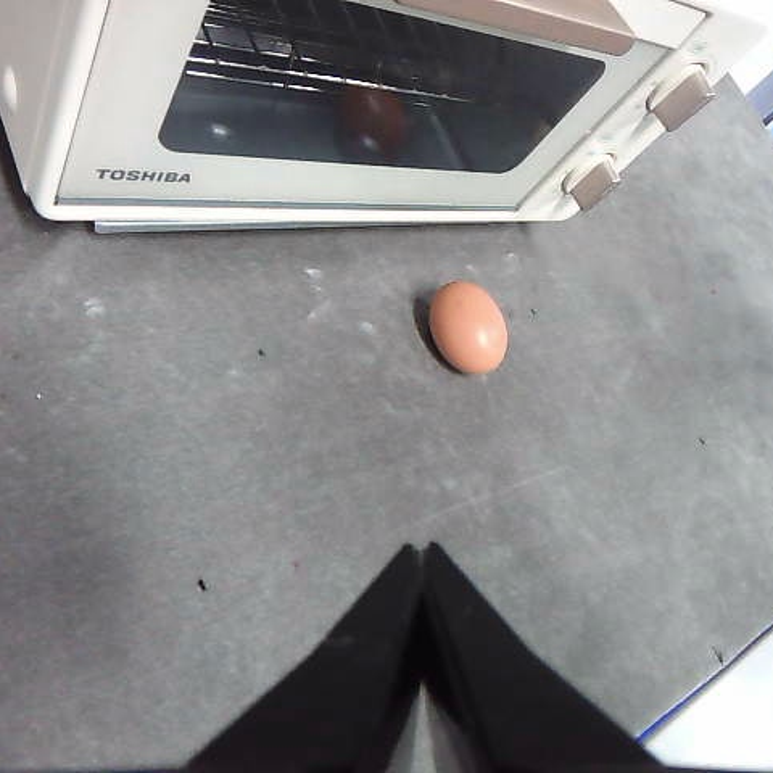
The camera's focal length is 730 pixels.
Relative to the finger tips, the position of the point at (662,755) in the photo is lower.
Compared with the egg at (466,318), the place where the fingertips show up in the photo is lower.
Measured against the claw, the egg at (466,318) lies right.
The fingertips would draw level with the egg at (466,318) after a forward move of 0.31 meters.
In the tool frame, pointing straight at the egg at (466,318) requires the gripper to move down.
